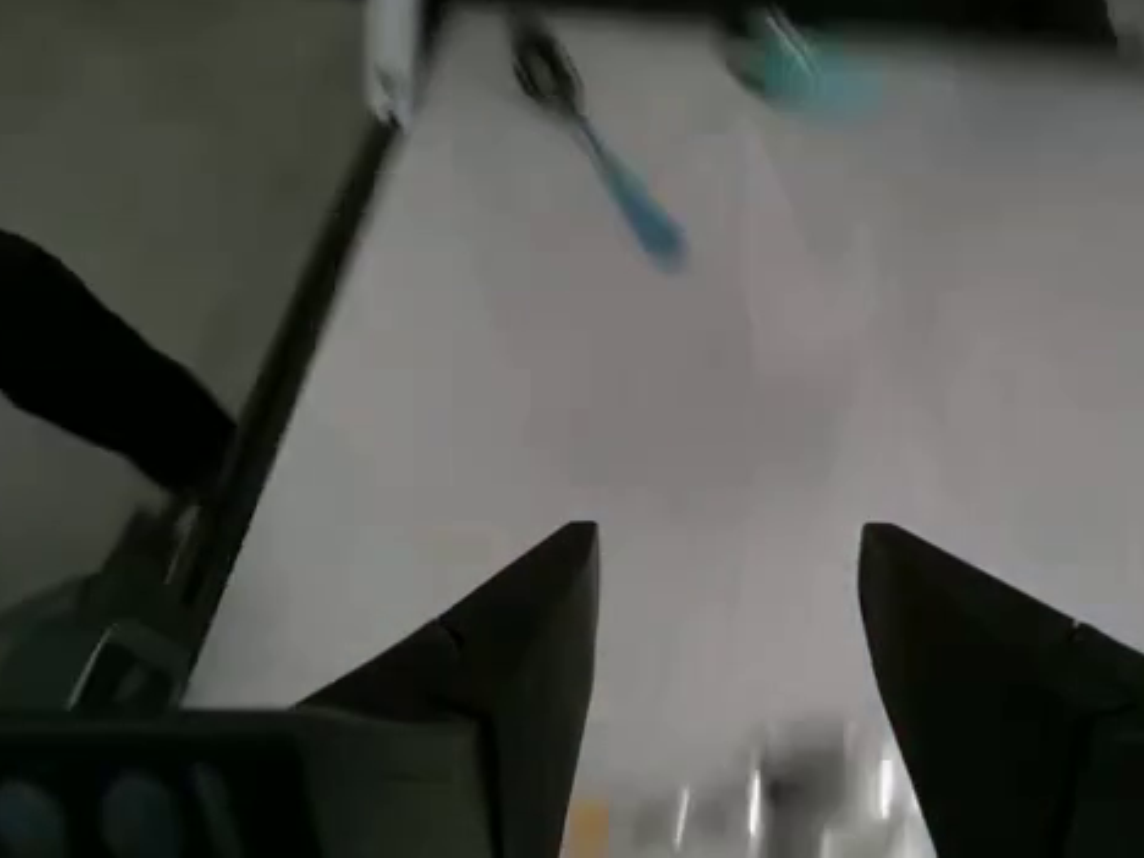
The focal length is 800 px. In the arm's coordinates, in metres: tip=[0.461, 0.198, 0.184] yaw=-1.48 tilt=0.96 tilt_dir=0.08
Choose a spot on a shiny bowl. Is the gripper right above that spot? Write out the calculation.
Shiny bowl: pixel (820, 781)
Where the gripper would land: (682, 790)
Error right in the image ≈ 0.045 m
Error up in the image ≈ 0.003 m
Image right, in the arm's axes = (cos(yaw), sin(yaw)) = (cos(-1.48), sin(-1.48)) = (0.091, -0.996)
Image up, in the arm's axes = (-sin(yaw), cos(yaw)) = (0.996, 0.091)
Move = error right × image right + error up × image up = 0.045 × (0.091, -0.996) + 0.003 × (0.996, 0.091) = (0.007, -0.045) m
Target = tip + move = (0.461, 0.198) + (0.007, -0.045) = (0.468, 0.153) m
Length of the move = √(0.007² + (-0.045)²) = 0.046 m
Lined up (within 0.02 m)? 0.046 ≥ 0.02, so no
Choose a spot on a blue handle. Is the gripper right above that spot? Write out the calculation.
Blue handle: pixel (592, 140)
Where the gripper would land: (682, 790)
Error right in the image ≈ -0.040 m
Error up in the image ≈ 0.312 m
Image right, in the arm's axes = (cos(yaw), sin(yaw)) = (cos(-1.48), sin(-1.48)) = (0.091, -0.996)
Image up, in the arm's axes = (-sin(yaw), cos(yaw)) = (0.996, 0.091)
Move = error right × image right + error up × image up = -0.040 × (0.091, -0.996) + 0.312 × (0.996, 0.091) = (0.307, 0.068) m
Target = tip + move = (0.461, 0.198) + (0.307, 0.068) = (0.768, 0.266) m
Length of the move = √(0.307² + 0.068²) = 0.314 m
Lined up (within 0.02 m)? 0.314 ≥ 0.02, so no
